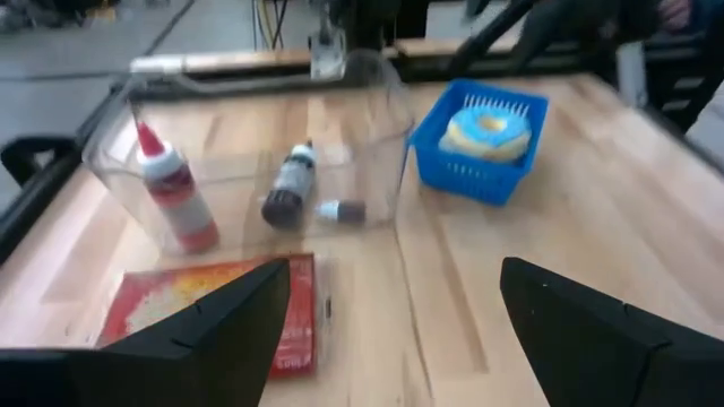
Relative to the gripper, how far over to the left or right is the small blue basket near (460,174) in mm?
82 mm to the right.
Before grasping the red packet, does the gripper need to go left?
Yep.
What forward distance along the tool axis separates the fingertips from the small blue basket in mm?
250 mm.
Please tell me the depth of the red packet as seen from the camera. (in mm)
281 mm.
